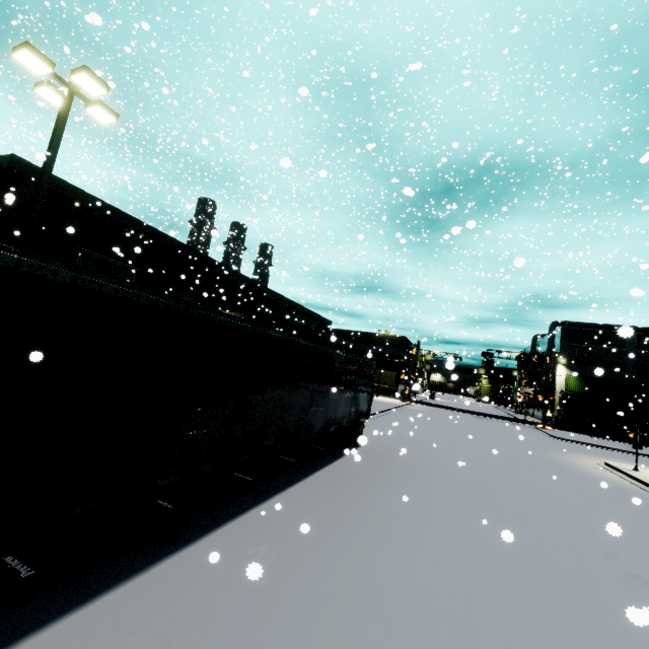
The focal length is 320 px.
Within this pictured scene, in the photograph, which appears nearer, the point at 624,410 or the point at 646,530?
the point at 646,530

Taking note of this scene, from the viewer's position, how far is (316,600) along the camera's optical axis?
4.74 m

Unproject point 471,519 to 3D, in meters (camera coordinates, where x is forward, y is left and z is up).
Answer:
(8.66, -3.91, -5.21)

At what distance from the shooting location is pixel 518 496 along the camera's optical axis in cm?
1143

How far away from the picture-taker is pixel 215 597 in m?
4.48

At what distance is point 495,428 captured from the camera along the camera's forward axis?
33.2m

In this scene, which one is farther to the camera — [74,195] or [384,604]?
[74,195]

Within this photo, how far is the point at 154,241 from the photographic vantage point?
23.1 m

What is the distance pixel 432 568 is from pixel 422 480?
570cm

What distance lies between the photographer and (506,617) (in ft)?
16.6

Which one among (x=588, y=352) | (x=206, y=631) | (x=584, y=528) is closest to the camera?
(x=206, y=631)

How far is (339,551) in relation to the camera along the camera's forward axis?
6137 millimetres

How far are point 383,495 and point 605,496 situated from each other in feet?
35.6

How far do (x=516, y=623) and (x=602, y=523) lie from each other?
775cm

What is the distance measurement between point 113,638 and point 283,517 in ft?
12.5

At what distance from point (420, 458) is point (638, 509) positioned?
7.92 meters

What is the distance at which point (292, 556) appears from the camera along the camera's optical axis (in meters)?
5.73

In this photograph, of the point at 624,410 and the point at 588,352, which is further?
the point at 588,352

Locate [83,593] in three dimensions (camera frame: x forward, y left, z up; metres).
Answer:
(4.20, 3.11, -3.48)

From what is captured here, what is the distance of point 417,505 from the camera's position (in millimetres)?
9070

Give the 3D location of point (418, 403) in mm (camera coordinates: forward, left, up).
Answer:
(47594, -13758, -11527)

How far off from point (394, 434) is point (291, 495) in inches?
508

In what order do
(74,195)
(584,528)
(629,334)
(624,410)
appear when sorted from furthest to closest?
(624,410), (74,195), (584,528), (629,334)
